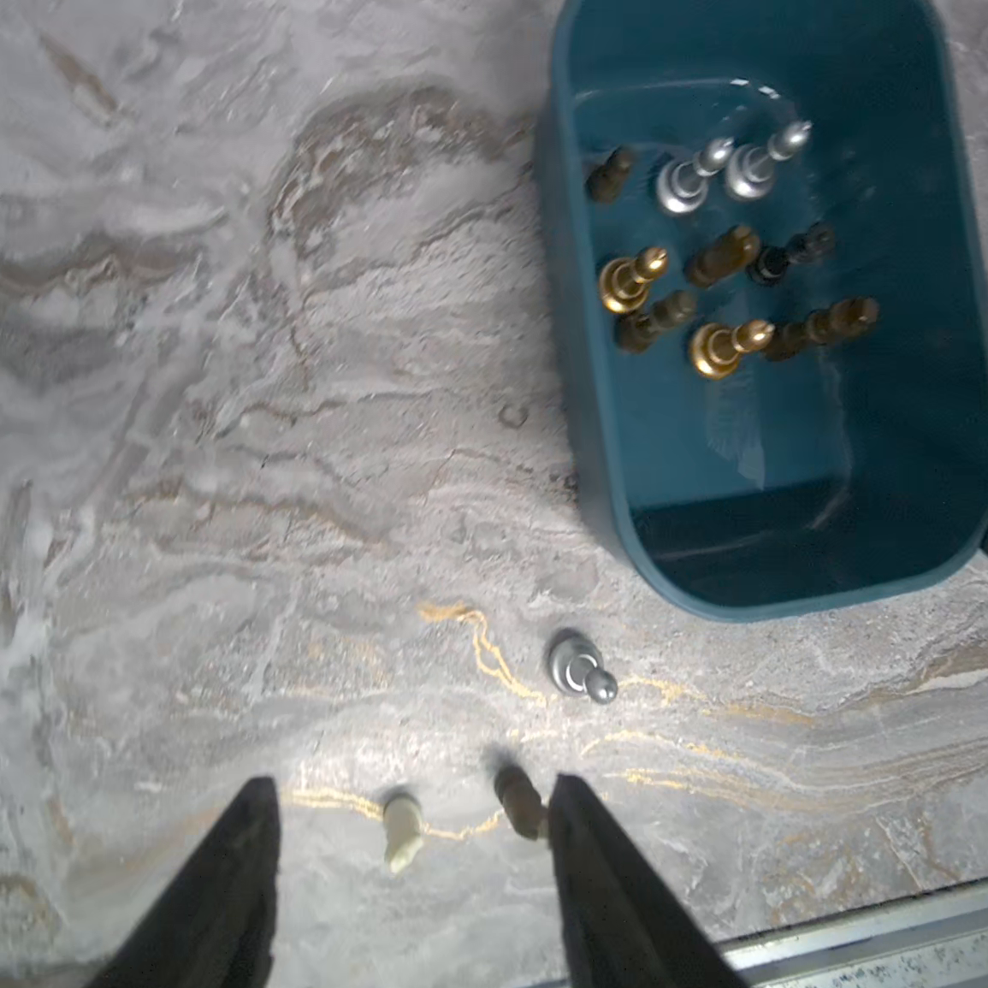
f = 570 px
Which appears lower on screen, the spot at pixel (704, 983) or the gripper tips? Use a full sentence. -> In the camera image, the spot at pixel (704, 983) appears lower than the gripper tips.
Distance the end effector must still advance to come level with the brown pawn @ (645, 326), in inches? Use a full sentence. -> In the gripper's forward direction, the gap from the tips to the brown pawn @ (645, 326) measures 7.6in.
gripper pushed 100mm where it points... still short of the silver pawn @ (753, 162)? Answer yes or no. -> yes
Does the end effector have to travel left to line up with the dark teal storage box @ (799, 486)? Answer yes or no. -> no
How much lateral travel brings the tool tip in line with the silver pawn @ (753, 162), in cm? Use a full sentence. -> The side offset from the fingertips to the silver pawn @ (753, 162) works out to 15.7cm to the right.
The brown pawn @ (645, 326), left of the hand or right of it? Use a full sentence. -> Relative to the gripper, the brown pawn @ (645, 326) is on the right.
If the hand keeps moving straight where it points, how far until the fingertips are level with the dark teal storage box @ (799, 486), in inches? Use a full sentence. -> Projected onto the approach axis, the distance from the fingertips to the dark teal storage box @ (799, 486) comes to 7.4in.
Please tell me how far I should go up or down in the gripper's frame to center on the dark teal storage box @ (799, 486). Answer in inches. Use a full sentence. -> In the gripper frame, the vertical correction needed to align with the dark teal storage box @ (799, 486) is 1.6in down.
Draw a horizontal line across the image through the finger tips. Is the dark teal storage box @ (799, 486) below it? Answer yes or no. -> No.
